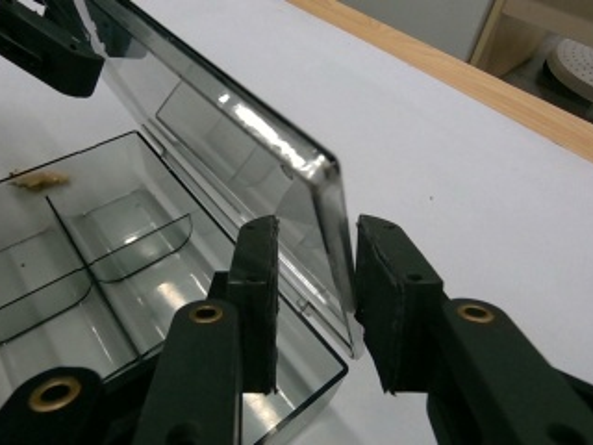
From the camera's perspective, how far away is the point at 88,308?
0.207 metres

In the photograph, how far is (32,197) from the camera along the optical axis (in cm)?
22.3

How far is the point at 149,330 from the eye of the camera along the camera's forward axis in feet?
0.664

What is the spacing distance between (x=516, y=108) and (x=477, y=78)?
0.191 feet

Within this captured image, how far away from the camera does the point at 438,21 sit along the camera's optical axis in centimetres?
139.0

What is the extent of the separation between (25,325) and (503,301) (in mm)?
257

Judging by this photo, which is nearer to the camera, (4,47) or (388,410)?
(4,47)

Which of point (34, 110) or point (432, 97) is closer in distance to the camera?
point (34, 110)

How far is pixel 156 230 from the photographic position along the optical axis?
0.792ft

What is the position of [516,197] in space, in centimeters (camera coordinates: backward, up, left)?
(-29.0, 1.8, -15.6)

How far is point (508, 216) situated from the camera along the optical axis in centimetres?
27.8

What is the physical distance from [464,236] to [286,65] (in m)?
0.235

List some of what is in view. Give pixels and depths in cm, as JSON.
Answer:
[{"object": "yellowish scrap", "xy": [37, 178], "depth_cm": 21.6}]

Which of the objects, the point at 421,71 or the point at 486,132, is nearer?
the point at 486,132

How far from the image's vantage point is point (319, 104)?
349 mm

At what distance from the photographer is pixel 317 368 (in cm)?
19.6

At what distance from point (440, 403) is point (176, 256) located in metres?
0.189

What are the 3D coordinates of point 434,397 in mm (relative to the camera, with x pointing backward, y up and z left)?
(-74, -32, -25)
